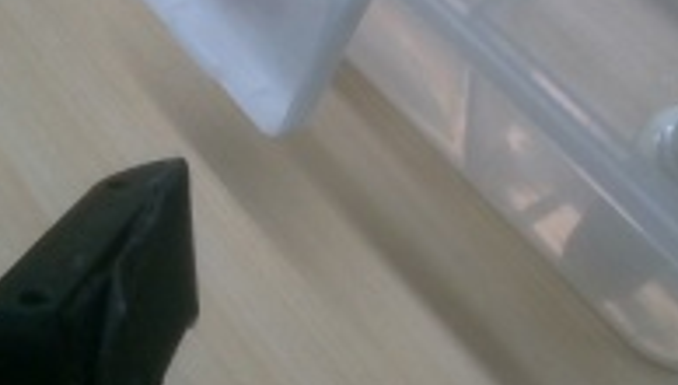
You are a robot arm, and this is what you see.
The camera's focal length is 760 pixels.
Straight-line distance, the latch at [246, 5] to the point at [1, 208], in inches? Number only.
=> 4.6
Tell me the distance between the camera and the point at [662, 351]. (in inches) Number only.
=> 8.3
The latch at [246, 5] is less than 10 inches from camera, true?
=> Yes
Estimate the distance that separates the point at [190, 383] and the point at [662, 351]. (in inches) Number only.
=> 5.3
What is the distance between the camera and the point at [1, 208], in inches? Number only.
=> 9.8
